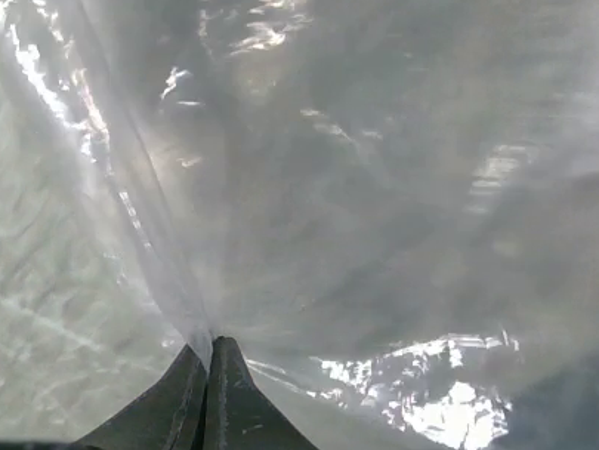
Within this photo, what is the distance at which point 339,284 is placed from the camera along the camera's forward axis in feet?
0.79

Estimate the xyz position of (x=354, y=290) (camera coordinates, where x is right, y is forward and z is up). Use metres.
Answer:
(0.022, 0.242, -0.028)

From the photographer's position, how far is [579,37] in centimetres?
20.5

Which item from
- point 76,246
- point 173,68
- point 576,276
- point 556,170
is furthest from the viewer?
point 576,276

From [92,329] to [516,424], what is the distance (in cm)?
22.5

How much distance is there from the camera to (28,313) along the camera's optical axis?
0.716 feet

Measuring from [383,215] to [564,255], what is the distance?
0.09 metres

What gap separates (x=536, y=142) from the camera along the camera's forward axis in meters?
0.22

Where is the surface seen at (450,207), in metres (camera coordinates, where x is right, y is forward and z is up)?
(0.057, 0.230, 0.006)

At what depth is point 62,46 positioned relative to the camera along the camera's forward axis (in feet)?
0.57

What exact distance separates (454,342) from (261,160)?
13.1 cm

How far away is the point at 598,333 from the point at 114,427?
264 millimetres

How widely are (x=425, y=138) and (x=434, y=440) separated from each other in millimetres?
173

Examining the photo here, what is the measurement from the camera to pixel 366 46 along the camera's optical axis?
7.58 inches

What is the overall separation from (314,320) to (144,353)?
0.07 m

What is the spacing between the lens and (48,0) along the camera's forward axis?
0.546 feet

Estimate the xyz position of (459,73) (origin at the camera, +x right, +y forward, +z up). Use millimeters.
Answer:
(52, 203, 50)

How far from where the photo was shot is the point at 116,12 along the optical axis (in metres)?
0.17

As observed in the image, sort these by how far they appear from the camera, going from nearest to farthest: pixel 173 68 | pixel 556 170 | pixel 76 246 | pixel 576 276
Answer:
pixel 173 68 < pixel 76 246 < pixel 556 170 < pixel 576 276

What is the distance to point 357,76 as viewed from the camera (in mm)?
197

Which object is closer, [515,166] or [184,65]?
[184,65]

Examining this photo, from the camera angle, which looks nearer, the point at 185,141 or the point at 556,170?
the point at 185,141

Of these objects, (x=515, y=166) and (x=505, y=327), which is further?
(x=505, y=327)
